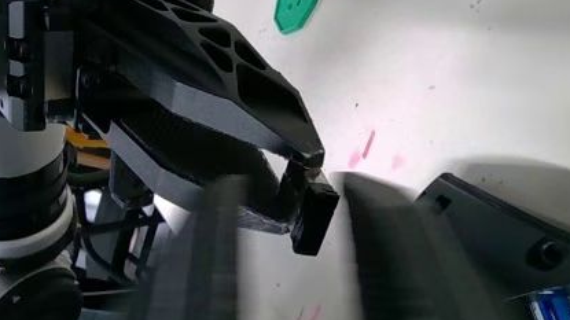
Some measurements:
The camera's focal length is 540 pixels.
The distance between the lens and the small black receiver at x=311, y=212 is 11 centimetres.
